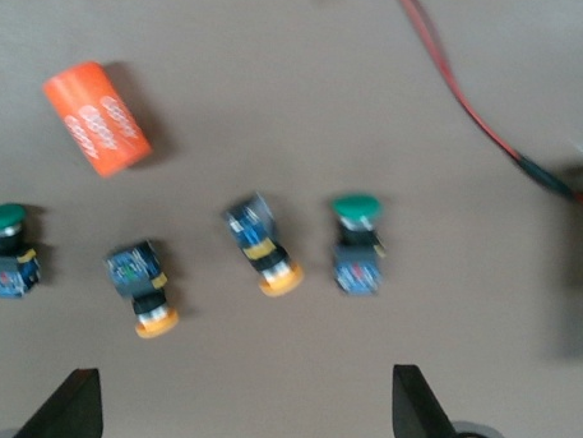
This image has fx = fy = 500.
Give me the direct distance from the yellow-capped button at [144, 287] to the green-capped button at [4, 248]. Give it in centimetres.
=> ~12.7 centimetres
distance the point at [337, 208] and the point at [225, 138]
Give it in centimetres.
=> ~10.9 centimetres
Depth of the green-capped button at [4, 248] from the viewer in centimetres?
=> ~42.3 centimetres
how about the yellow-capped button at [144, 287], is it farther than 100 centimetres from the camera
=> nope
